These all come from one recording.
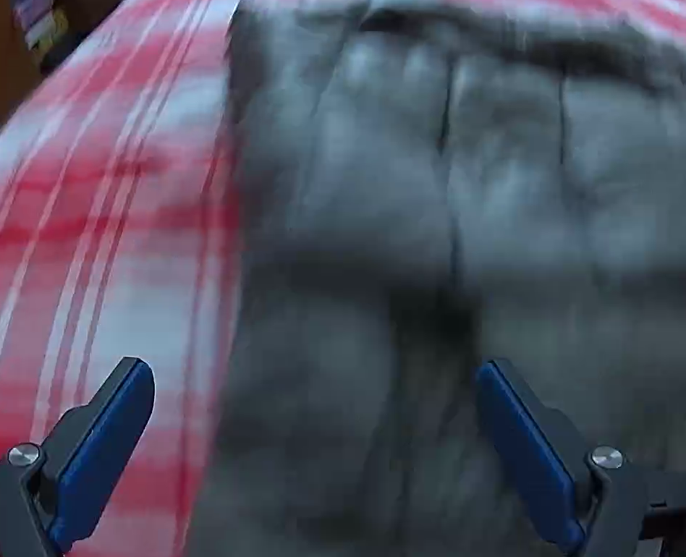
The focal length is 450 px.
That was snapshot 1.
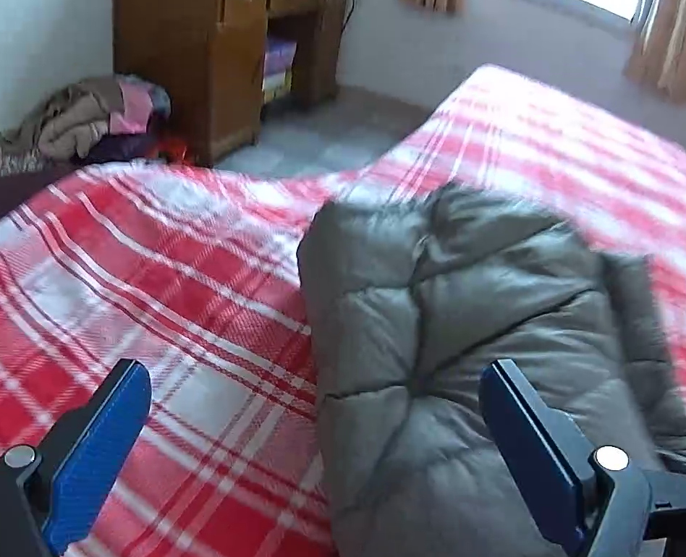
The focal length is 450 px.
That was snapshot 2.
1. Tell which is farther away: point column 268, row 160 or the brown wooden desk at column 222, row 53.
point column 268, row 160
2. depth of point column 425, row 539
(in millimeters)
159 mm
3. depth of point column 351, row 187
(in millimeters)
512 mm
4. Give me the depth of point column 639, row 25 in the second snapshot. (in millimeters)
1539 mm
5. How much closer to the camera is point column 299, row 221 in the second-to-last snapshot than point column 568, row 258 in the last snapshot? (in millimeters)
97 mm
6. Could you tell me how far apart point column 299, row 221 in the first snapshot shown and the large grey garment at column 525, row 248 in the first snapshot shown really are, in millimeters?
92 mm
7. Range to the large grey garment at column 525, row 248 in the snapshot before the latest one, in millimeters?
172 mm
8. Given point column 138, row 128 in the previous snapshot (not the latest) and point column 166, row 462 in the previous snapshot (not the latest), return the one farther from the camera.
point column 138, row 128 in the previous snapshot (not the latest)
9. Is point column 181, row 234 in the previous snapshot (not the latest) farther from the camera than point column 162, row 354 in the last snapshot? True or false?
false
